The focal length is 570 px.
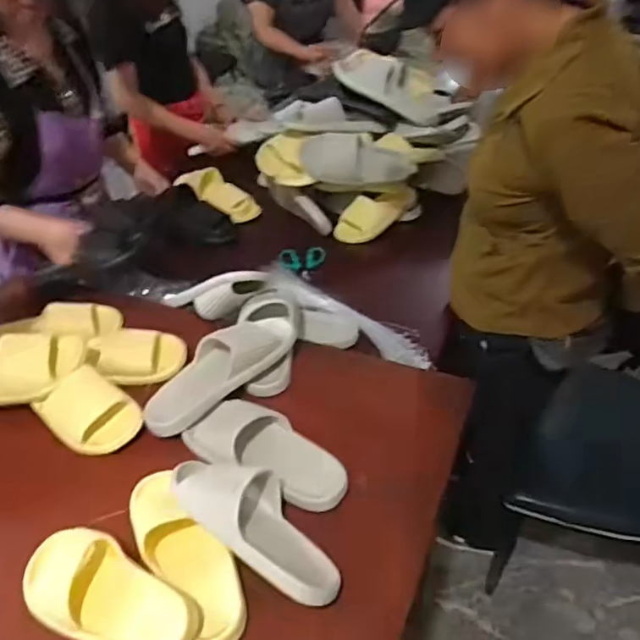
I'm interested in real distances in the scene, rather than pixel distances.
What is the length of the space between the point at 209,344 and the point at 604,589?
53.26 inches

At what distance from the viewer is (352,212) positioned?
1.479m

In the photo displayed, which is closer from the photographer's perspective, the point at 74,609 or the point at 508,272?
the point at 74,609

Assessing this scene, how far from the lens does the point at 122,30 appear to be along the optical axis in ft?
5.719

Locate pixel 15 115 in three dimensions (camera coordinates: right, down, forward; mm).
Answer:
(-645, -433, 1207)

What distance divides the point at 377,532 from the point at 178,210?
1102 millimetres

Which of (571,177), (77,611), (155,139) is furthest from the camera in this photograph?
(155,139)

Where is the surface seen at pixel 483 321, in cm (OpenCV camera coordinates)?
(32.0, 0.2, 111.4)

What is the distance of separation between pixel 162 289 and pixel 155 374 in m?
0.405

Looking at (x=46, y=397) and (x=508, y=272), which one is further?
(x=508, y=272)

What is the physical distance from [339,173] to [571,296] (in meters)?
0.655

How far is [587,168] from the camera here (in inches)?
32.55

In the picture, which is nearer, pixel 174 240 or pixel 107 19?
pixel 174 240

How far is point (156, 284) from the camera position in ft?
4.367

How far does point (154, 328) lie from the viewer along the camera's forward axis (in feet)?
3.617

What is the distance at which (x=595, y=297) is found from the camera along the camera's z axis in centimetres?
109.0

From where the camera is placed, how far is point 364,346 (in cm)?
110.8

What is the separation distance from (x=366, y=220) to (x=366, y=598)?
0.964 m

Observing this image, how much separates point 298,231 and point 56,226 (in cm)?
64.9

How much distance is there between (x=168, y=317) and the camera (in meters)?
1.137

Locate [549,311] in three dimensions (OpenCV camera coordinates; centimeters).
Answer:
(44.7, -1.7, 110.8)

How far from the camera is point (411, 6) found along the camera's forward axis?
35.28 inches

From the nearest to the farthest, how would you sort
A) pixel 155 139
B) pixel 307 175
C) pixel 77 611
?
1. pixel 77 611
2. pixel 307 175
3. pixel 155 139
